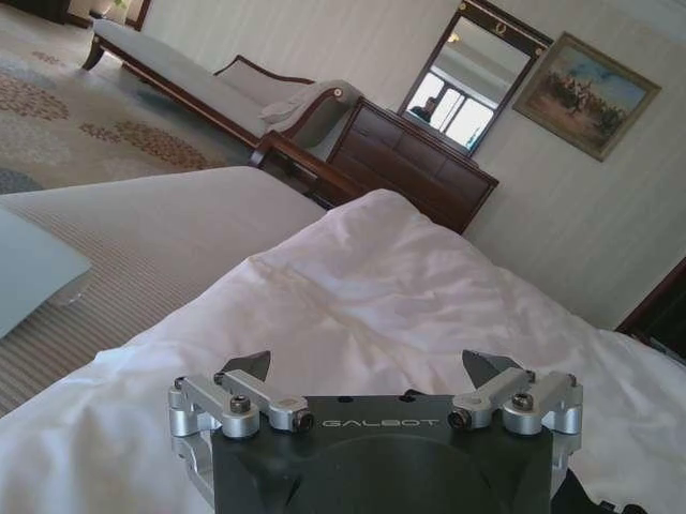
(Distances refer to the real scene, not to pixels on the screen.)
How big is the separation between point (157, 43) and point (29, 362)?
3.729 metres

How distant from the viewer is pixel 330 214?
3.108 ft

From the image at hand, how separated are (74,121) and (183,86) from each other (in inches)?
37.74

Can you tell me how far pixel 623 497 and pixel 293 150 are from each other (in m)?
1.495

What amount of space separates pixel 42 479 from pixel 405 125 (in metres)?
3.044

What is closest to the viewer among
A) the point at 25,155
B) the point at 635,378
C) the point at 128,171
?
the point at 635,378

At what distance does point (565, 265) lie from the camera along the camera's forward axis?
3464 millimetres

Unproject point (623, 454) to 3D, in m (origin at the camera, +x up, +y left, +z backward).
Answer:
(-0.312, -0.453, -0.682)

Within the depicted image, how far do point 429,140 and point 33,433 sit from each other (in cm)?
301.5

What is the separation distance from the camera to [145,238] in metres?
0.809

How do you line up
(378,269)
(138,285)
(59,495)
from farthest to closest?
1. (378,269)
2. (138,285)
3. (59,495)

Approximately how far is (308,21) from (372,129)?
116.0cm

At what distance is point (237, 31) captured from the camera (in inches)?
139.56

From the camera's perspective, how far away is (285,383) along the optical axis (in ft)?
1.252

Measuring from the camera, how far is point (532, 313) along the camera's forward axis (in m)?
1.188

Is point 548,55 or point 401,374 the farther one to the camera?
point 548,55

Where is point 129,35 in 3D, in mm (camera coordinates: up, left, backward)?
(1666, 1576, -3071)

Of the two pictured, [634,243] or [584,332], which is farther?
[634,243]

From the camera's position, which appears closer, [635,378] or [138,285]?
[138,285]

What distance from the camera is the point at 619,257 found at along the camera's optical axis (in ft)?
11.018

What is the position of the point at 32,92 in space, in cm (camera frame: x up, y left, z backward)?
(92.6, 169.1, -227.7)

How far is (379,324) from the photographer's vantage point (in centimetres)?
67.4

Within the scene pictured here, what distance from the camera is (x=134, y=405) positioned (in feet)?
0.897
